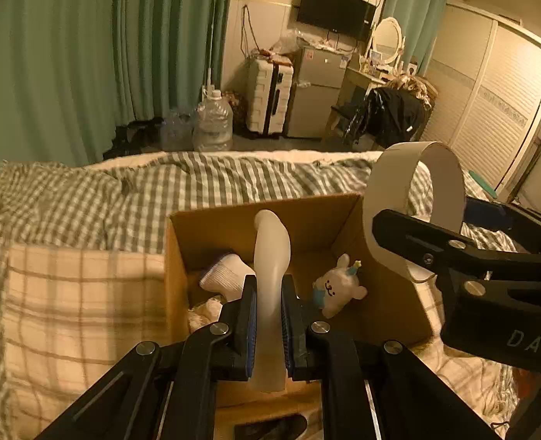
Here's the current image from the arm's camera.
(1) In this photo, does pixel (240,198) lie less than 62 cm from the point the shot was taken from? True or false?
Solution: True.
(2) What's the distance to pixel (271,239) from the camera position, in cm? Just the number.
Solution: 12.6
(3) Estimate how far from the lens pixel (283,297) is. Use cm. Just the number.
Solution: 9.8
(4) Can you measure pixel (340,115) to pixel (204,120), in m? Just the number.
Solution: 0.868
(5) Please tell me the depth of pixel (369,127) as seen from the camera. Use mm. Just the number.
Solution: 1243
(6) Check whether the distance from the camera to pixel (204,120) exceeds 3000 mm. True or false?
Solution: False.
